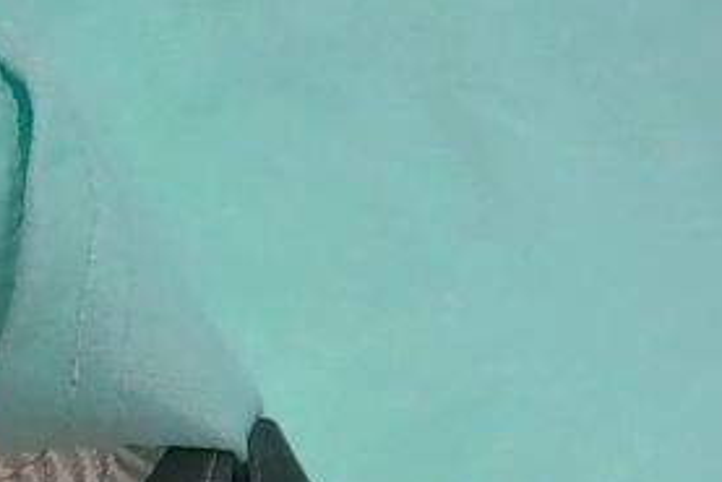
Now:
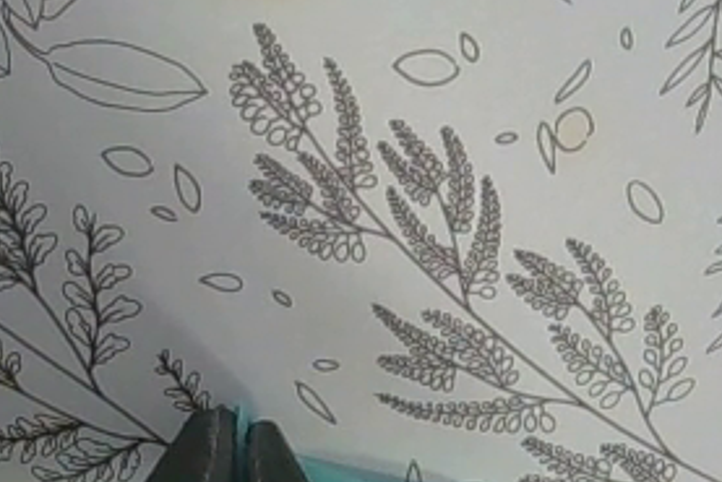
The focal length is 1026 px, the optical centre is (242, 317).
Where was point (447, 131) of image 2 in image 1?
out of view
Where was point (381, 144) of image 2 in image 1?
out of view
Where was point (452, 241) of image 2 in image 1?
out of view
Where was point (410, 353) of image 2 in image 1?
out of view
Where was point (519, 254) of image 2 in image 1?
out of view
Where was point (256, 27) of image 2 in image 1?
out of view
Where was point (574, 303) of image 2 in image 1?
out of view
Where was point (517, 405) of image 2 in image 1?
out of view
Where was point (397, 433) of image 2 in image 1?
out of view
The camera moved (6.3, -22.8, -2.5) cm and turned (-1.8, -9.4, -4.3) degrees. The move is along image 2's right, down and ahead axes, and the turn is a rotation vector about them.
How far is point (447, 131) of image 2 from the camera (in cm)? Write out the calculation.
In image 1: out of view, so can't triangulate
Depth by eye ≈ 14.1 cm
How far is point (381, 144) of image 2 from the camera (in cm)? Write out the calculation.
In image 1: out of view, so can't triangulate
Depth by eye ≈ 14.0 cm
